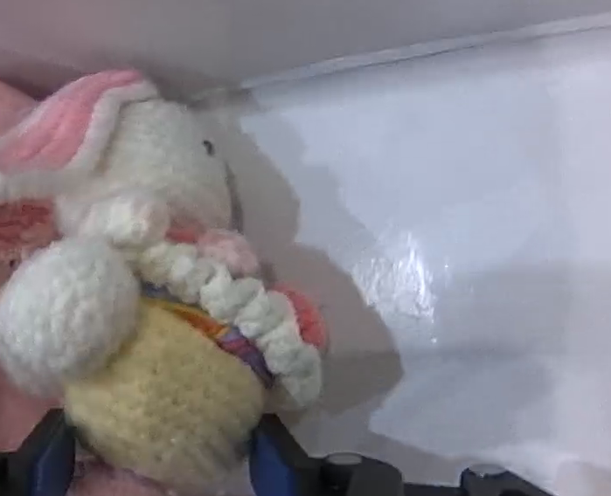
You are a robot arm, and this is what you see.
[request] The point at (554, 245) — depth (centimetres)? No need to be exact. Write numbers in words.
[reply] Fifteen centimetres
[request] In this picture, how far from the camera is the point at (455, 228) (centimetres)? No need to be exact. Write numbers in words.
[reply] Seventeen centimetres
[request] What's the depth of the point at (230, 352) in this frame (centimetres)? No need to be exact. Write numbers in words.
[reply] Thirteen centimetres
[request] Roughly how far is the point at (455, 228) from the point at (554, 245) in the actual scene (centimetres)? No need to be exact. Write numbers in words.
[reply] Three centimetres
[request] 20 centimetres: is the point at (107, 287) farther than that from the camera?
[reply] No
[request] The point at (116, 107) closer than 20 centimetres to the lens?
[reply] Yes
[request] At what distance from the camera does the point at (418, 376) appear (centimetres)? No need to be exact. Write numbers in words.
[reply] Seventeen centimetres
